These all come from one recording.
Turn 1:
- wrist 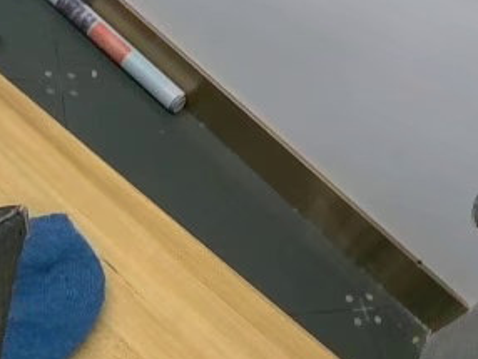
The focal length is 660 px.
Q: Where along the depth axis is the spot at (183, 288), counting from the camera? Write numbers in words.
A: twenty-eight centimetres
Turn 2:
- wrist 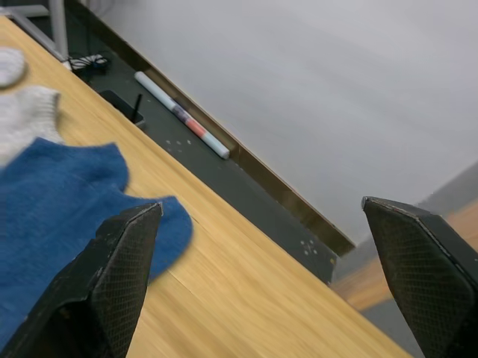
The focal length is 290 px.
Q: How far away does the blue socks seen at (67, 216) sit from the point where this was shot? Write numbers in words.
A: twenty-four centimetres
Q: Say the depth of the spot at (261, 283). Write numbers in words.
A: twenty-six centimetres
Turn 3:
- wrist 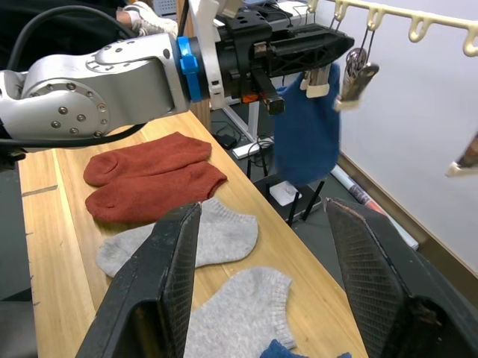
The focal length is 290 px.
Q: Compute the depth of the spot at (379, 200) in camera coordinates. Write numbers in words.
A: one hundred twenty centimetres
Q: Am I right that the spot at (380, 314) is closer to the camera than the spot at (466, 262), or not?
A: yes
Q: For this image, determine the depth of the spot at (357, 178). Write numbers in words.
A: one hundred twenty-eight centimetres
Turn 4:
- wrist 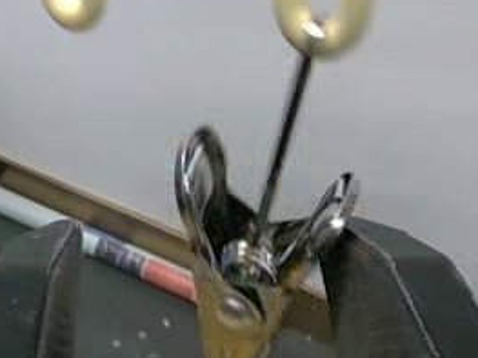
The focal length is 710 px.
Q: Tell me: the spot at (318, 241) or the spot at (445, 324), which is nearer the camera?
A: the spot at (445, 324)
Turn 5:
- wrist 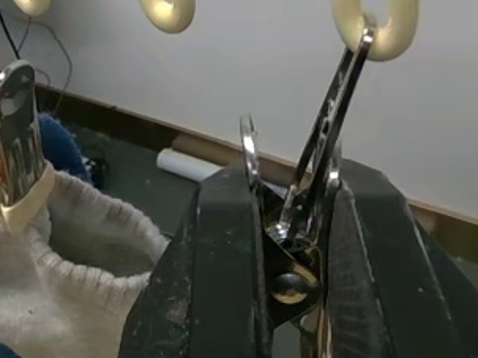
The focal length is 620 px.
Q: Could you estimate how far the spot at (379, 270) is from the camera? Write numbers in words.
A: seven centimetres
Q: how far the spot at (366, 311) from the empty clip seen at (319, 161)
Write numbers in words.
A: three centimetres
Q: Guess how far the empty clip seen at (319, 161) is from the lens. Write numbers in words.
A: nine centimetres
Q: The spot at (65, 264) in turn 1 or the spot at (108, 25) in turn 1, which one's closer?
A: the spot at (65, 264) in turn 1
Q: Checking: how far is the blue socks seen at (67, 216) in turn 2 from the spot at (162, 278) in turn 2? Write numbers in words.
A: ten centimetres
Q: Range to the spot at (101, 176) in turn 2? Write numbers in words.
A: twenty-eight centimetres
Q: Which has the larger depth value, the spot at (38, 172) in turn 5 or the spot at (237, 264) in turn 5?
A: the spot at (38, 172) in turn 5
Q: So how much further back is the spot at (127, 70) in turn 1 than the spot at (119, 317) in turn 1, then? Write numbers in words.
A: one hundred centimetres
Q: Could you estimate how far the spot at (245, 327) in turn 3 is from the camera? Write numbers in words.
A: twenty-nine centimetres
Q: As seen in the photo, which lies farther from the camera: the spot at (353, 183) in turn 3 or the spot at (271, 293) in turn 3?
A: the spot at (353, 183) in turn 3
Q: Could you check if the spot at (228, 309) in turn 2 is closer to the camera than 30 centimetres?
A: yes
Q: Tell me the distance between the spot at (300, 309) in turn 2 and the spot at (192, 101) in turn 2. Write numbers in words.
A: one hundred seventeen centimetres
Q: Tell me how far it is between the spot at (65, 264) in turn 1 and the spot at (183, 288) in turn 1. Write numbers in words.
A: five centimetres
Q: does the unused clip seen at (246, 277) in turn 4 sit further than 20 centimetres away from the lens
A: no
